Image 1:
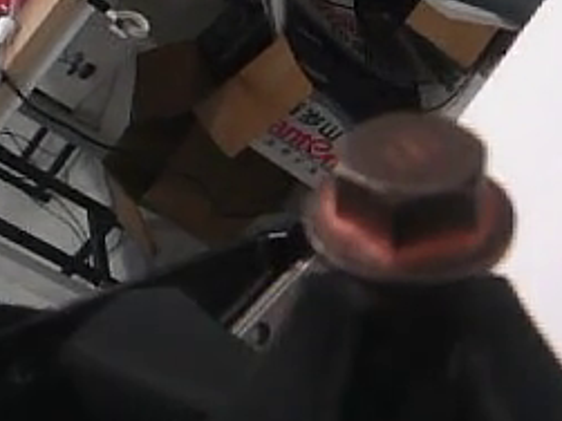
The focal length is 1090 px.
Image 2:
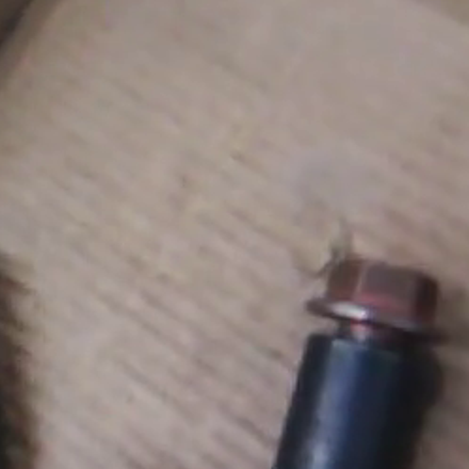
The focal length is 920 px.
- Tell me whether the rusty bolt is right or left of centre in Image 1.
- Right
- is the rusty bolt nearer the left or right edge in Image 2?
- Right
